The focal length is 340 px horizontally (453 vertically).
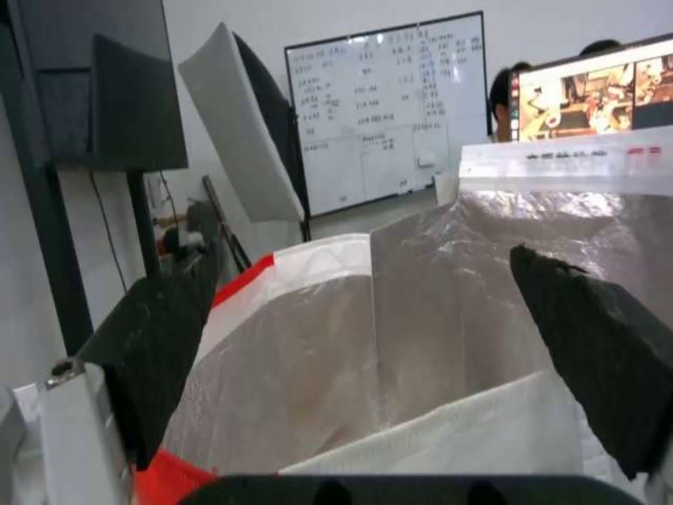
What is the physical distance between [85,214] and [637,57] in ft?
5.443

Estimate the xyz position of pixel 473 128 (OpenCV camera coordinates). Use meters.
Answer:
(1.183, -0.806, 2.942)

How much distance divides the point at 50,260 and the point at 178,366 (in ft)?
2.639

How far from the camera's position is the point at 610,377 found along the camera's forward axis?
0.083 metres

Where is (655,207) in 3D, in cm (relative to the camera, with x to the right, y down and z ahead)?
(20.7, -2.2, 22.1)

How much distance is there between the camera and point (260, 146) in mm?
1543

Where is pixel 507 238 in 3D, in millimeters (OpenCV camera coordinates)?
(154, -10, 308)

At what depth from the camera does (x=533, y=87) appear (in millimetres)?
1142

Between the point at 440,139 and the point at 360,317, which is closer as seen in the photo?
the point at 360,317

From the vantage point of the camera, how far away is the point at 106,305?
3.507 ft

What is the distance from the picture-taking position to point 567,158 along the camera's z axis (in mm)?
275

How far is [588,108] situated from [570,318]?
4.146ft

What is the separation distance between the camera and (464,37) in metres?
2.774

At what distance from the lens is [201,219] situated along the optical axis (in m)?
2.417

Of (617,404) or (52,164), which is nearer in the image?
(617,404)

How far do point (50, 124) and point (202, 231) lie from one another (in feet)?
5.935

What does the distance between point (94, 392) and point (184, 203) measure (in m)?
2.801

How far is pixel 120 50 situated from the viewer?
2.981 ft

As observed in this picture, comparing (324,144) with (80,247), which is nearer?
(80,247)

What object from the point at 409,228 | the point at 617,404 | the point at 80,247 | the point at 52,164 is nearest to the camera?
the point at 617,404

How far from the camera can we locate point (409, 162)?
112.66 inches

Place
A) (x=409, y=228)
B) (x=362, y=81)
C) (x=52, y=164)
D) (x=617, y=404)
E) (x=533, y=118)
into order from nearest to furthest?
(x=617, y=404), (x=409, y=228), (x=52, y=164), (x=533, y=118), (x=362, y=81)

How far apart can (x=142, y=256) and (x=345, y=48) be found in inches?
76.68
